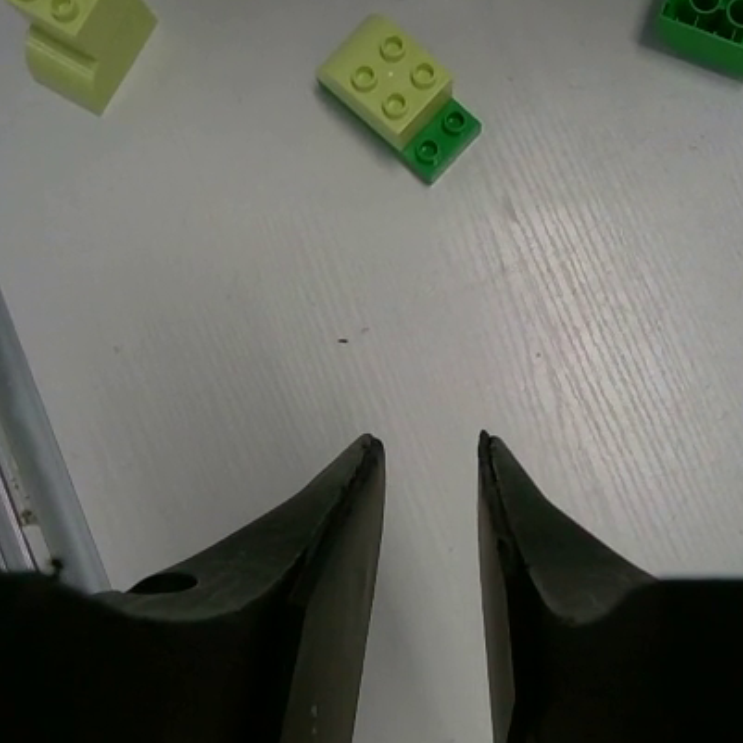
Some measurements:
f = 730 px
Question: From the camera's angle, does the lime-and-green lego located at <401, 93> head right if it's pushed at the lime lego located at <84, 19>?
Answer: no

Question: If this photo were flipped top to bottom, would the lime-and-green lego located at <401, 93> appear to the left or right of the lime lego located at <84, 19>?
Answer: right

Question: If the goal is to get the green lego located at <719, 10> farther from the photo's vertical midline, should I tap its left or right side?
Answer: left

Question: If the two vertical halves of the frame changed places, would the green lego located at <719, 10> be found to the right of the centre line?
Answer: no

